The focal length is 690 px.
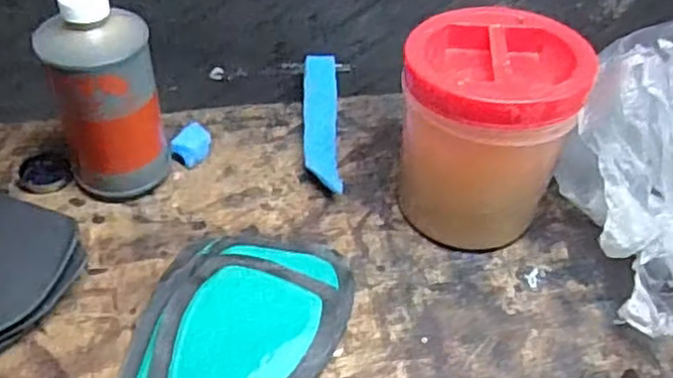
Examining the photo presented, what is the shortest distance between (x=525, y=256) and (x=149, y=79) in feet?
1.00

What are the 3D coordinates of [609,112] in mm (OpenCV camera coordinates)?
(173, -48, 440)

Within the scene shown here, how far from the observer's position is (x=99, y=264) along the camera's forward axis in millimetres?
499

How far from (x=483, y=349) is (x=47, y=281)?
28.5 cm

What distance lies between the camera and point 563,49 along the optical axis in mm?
475

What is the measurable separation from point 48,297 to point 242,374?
13.4 cm

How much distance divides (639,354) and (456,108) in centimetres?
20.7

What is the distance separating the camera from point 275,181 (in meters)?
0.57

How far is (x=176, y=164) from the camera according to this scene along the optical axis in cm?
57.5

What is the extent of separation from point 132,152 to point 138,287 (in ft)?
0.35

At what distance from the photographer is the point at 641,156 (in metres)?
0.46

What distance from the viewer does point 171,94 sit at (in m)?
0.68

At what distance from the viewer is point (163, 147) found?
55.2cm

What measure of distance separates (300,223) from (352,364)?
13.1 cm

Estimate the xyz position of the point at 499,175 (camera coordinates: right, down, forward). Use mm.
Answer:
(109, -8, 464)

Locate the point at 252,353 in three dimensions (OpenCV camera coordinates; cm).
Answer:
(-5.3, 10.4, 43.2)

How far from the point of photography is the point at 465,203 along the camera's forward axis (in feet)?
1.59

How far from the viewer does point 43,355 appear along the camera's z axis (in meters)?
0.44
